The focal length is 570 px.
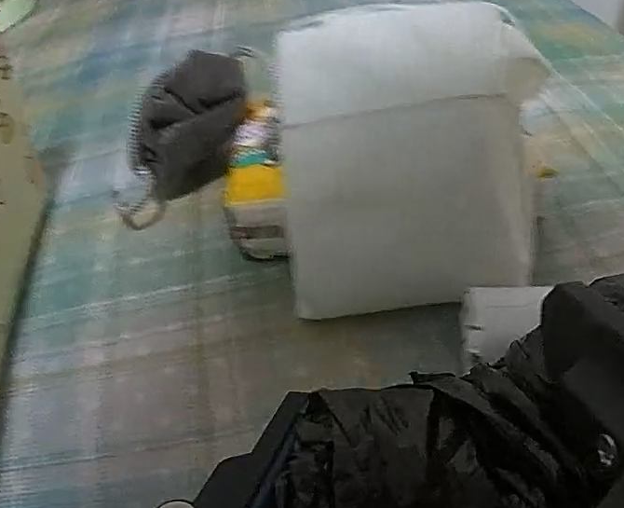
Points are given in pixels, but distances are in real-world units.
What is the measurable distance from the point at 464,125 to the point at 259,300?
8.4 cm

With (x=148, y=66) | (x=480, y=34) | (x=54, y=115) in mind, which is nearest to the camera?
(x=480, y=34)

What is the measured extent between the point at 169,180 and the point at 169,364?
0.081 metres

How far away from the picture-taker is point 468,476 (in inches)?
3.62

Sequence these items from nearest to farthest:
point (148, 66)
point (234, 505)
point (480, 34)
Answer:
point (234, 505) → point (480, 34) → point (148, 66)

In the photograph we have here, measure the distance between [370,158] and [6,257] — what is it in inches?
5.40

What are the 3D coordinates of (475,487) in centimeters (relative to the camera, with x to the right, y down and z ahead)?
(2.7, 4.1, 9.1)

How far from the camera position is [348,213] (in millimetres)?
162

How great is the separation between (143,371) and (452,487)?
0.109 meters

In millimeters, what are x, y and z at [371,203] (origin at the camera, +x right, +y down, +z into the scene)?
(16, -14, 160)

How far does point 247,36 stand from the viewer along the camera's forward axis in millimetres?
362

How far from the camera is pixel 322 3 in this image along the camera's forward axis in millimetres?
403

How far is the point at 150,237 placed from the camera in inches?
8.51

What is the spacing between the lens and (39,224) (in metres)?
0.231

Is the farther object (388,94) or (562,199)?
(562,199)

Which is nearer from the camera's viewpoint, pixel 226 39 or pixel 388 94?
pixel 388 94

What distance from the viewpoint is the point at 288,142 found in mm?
166

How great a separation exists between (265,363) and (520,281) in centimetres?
7.8

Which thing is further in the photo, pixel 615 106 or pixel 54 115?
pixel 54 115

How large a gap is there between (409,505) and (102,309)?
0.137 metres

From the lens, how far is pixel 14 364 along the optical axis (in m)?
0.177

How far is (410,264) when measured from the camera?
161 mm

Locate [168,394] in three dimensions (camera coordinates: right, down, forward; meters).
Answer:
(-0.044, 0.040, 0.162)
